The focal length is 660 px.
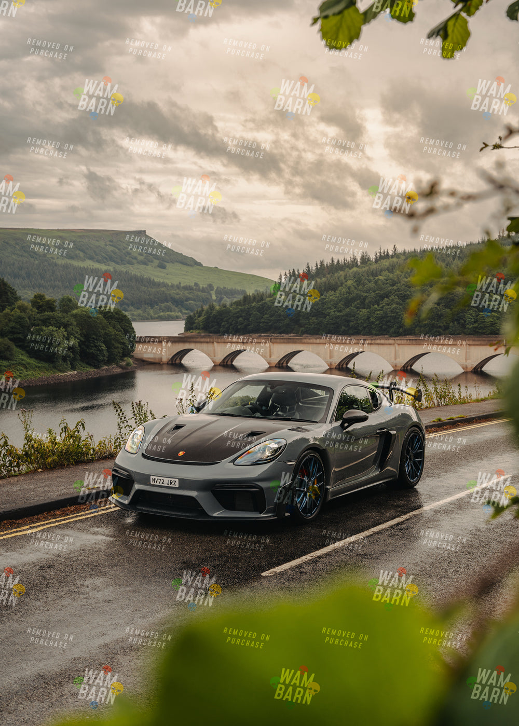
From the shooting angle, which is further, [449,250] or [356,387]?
[356,387]

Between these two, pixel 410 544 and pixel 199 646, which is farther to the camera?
pixel 410 544

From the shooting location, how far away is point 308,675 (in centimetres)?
37

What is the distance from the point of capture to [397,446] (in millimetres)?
9148

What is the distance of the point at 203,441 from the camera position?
7477mm

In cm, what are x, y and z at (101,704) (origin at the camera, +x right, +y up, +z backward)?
(-12, -25, -50)

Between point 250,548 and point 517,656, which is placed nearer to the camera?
point 517,656

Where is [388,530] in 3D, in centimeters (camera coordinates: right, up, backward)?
(146, -189, -749)

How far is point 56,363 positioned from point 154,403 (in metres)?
31.8

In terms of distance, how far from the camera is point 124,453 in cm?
775

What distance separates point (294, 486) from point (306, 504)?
1.41 feet

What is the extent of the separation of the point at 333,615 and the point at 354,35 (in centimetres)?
88

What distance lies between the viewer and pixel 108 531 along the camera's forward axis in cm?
737

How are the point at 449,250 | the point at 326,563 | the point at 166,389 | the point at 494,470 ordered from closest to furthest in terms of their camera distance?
the point at 449,250
the point at 326,563
the point at 494,470
the point at 166,389

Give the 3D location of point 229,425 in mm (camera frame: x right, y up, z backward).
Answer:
(-353, -743, -7844)

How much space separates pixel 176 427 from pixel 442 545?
328cm

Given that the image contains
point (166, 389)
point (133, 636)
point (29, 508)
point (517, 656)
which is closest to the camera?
point (517, 656)

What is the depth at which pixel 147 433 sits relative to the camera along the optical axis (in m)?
7.87

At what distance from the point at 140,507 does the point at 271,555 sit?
168 centimetres

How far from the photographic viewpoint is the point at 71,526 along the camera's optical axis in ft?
25.0

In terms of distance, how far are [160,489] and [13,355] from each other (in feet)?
243

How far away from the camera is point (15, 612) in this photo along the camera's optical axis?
514 cm

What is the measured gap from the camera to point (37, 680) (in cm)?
399
